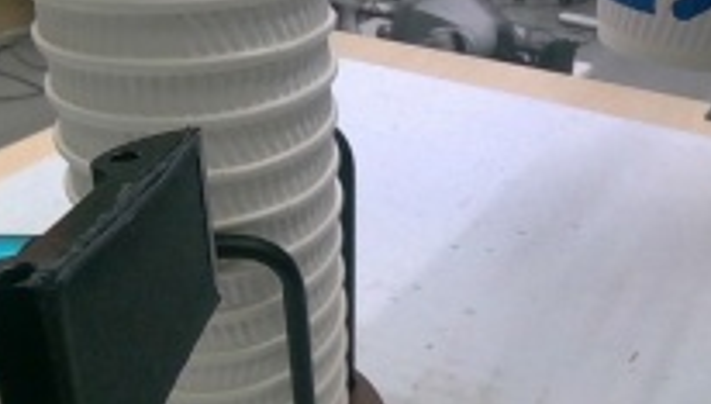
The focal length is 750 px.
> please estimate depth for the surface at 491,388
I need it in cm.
It's about 32.2cm away.
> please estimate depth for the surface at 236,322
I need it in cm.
About 21.5cm.
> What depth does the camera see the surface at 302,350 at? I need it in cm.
Close to 21.7cm.
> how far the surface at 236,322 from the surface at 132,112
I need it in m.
About 0.066m apart.
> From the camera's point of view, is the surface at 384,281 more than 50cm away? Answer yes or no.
no
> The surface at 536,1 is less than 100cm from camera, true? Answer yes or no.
no
